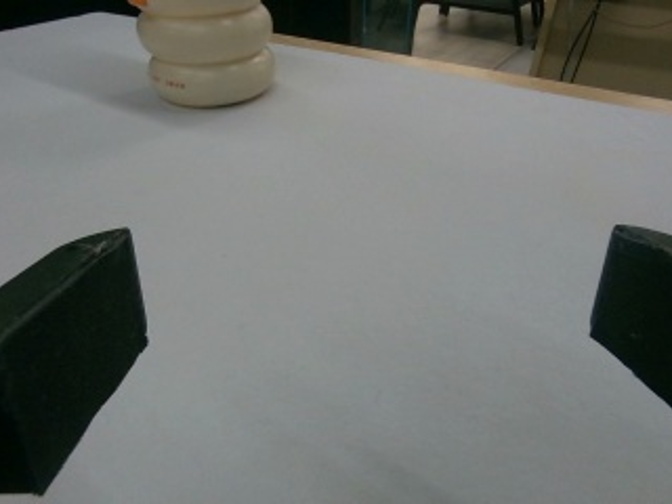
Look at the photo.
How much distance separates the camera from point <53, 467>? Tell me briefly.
Around 6.5 cm.
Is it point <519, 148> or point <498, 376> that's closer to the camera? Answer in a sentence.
It's point <498, 376>.
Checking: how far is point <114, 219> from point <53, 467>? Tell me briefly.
About 19.9 cm, straight-line.
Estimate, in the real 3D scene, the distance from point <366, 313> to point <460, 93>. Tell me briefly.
Looks like 26.9 cm.
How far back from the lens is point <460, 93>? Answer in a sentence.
That's 38.3 cm.
